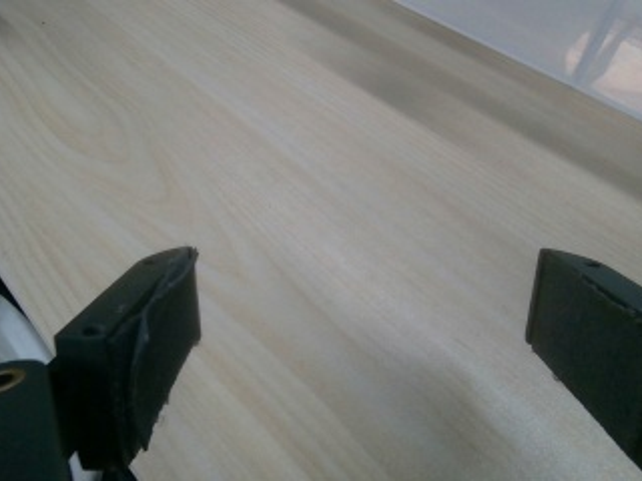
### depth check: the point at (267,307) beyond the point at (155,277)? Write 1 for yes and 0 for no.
1

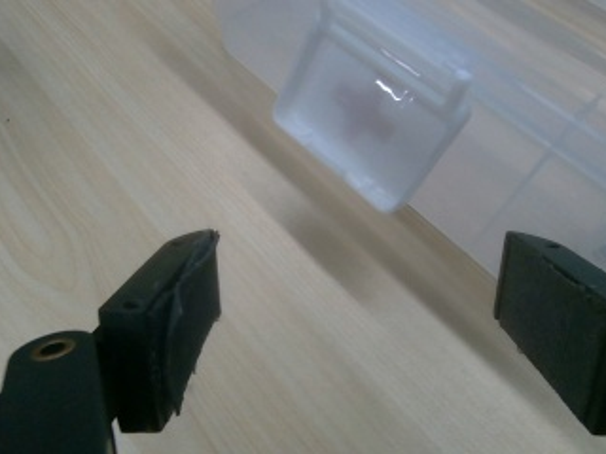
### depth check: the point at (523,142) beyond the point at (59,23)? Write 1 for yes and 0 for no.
0

